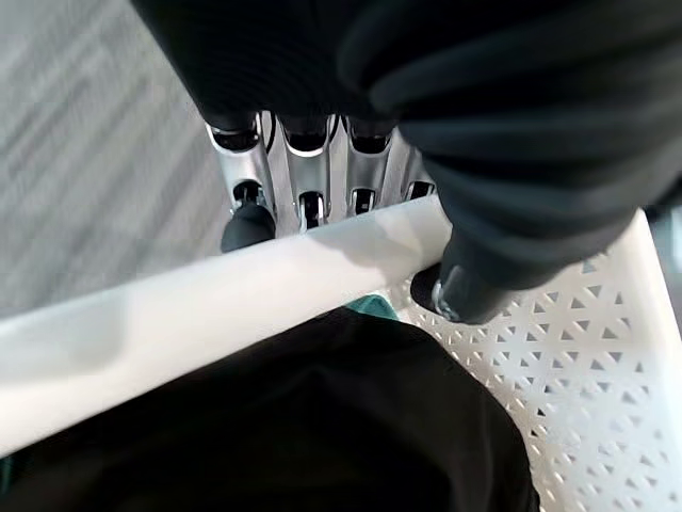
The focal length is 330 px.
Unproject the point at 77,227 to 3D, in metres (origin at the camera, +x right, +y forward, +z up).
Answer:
(-0.453, 0.560, 0.078)

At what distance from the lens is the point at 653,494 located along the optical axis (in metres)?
0.144

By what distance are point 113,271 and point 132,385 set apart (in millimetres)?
590

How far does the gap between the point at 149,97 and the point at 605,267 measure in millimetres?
781

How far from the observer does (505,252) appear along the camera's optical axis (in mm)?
69

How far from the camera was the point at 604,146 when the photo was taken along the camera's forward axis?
0.150ft

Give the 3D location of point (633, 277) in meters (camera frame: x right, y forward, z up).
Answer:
(0.107, 0.126, -0.001)

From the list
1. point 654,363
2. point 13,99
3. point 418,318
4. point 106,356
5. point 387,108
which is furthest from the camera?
point 13,99

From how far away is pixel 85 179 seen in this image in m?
0.578

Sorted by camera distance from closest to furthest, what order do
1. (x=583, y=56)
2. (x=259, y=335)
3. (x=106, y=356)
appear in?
(x=583, y=56) < (x=106, y=356) < (x=259, y=335)

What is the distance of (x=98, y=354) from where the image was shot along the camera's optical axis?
0.268ft

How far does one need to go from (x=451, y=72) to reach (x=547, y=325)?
0.518 feet

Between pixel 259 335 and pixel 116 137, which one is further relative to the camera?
pixel 116 137

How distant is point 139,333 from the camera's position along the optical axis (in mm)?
85

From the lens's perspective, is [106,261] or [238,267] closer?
[238,267]

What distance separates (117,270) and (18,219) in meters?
0.158

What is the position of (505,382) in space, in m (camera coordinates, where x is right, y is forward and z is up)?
(0.094, 0.202, -0.065)

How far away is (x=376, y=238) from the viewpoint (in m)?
0.110

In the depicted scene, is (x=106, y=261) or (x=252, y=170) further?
(x=106, y=261)

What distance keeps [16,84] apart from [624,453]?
0.893 meters

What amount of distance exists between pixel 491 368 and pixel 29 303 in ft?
2.157

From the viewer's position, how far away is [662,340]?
0.129 metres

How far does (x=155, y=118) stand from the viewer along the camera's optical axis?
0.642 meters
